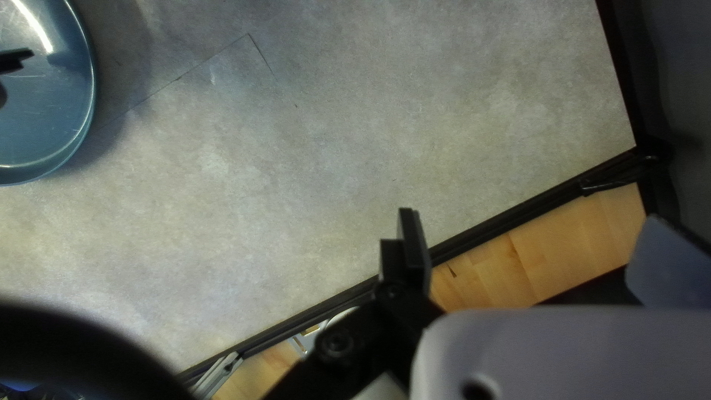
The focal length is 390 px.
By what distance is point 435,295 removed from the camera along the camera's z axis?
505 millimetres

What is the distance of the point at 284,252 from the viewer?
18.21 inches

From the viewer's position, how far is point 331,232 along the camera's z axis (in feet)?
1.493

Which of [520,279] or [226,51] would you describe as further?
[520,279]

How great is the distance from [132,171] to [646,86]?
0.536 meters

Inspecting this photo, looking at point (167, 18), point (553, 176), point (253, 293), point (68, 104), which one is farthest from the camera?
point (253, 293)

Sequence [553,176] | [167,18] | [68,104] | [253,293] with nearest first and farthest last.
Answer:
[167,18] < [68,104] < [553,176] < [253,293]

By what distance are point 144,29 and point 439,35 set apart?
0.279m

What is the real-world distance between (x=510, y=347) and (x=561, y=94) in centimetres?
40.7

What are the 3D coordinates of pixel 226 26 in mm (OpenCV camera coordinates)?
(-117, -160, 368)

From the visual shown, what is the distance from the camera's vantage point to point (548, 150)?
1.402 ft

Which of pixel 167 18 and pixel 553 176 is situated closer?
pixel 167 18

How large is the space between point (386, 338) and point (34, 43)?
44.3 cm

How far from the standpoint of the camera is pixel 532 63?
392 millimetres

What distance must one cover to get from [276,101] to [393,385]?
0.338m

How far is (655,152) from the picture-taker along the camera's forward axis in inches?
16.01

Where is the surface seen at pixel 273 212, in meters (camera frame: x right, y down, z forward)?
(-0.087, 0.018, 0.442)

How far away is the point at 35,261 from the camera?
45.4 cm

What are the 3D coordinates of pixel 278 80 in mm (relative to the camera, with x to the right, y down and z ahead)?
(-71, -114, 388)

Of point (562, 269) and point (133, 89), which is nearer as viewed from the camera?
point (133, 89)

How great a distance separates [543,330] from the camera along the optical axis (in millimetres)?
73

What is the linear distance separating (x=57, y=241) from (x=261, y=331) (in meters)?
0.259

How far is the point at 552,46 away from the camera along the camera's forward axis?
1.268 feet
